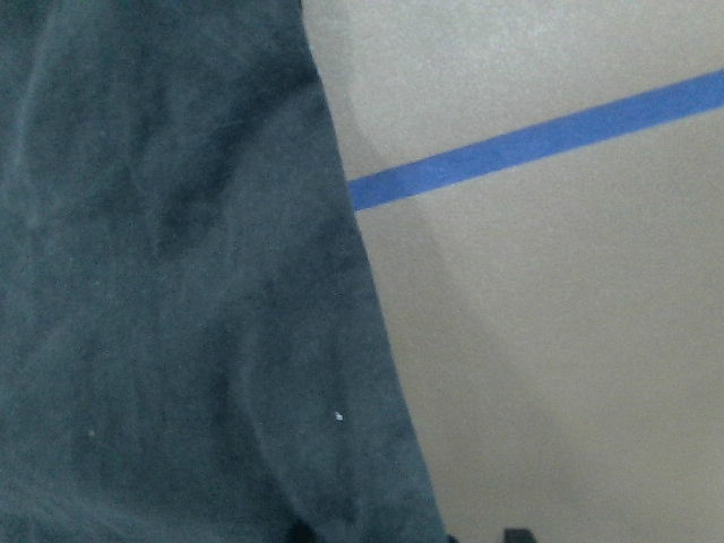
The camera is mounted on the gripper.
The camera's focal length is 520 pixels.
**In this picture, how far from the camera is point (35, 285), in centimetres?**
Looks like 18 centimetres.

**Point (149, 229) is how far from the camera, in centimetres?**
Point (149, 229) sits about 17 centimetres away.

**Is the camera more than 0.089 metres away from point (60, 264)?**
Yes.

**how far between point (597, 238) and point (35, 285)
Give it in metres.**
Just about 0.18 metres.

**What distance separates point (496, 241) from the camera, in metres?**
Close to 0.16 metres.

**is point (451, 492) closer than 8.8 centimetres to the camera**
No.

